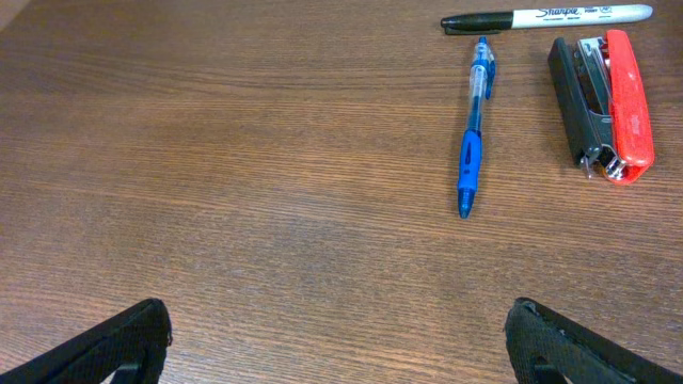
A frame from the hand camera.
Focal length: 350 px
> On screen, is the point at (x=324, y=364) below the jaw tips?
Yes.
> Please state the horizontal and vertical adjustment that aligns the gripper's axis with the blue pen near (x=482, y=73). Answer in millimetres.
It's 95 mm to the right and 43 mm up.
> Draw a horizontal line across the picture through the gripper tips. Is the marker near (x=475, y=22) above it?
Yes.
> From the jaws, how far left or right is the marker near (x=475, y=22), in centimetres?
About 9.9 cm to the right.
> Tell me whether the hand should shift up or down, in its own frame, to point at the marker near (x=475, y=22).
In the gripper frame, the vertical direction toward the marker near (x=475, y=22) is up.
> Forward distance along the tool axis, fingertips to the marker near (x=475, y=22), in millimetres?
Approx. 216 mm.
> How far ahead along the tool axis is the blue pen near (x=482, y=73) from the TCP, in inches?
Close to 6.9 in.
